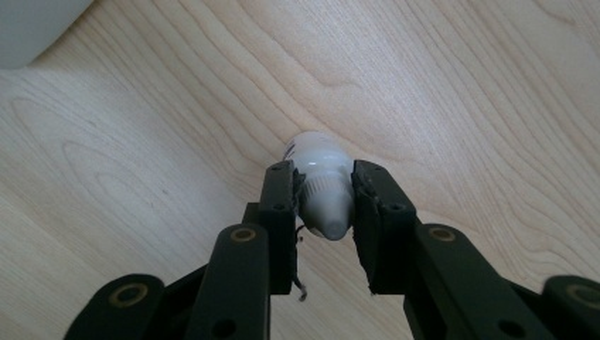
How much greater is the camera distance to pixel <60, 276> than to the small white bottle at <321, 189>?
about 77mm
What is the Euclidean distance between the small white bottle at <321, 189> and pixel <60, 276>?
about 170mm
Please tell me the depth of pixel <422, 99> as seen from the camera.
about 152mm
